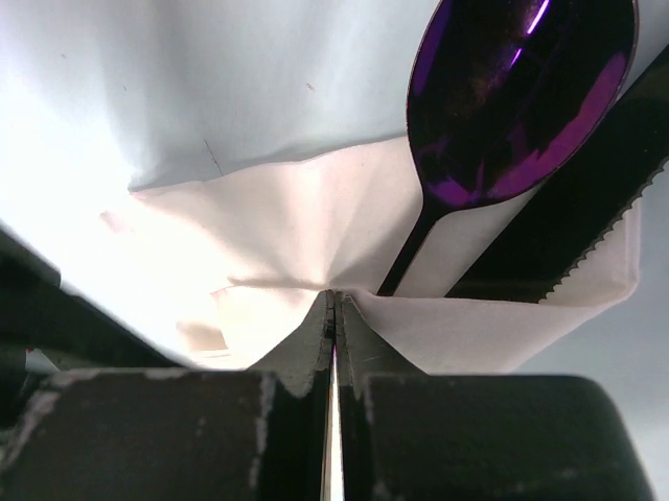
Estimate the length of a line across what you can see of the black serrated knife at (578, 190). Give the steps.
Actual span ≈ 1.6 cm
Endpoints: (557, 171), (614, 221)
Span in pixels = √((614 - 557)² + (221 - 171)²) = 76 px
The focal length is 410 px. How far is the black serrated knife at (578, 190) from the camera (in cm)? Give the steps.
Distance = focal length · actual span / span in pixels = 410 · 1.6 / 76 = 8.6 cm
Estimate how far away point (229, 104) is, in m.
0.137
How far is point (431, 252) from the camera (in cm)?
12.0
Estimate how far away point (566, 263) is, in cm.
9.8
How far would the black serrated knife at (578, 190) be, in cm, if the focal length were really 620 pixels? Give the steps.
Distance = focal length · actual span / span in pixels = 620 · 1.6 / 76 = 13.1 cm
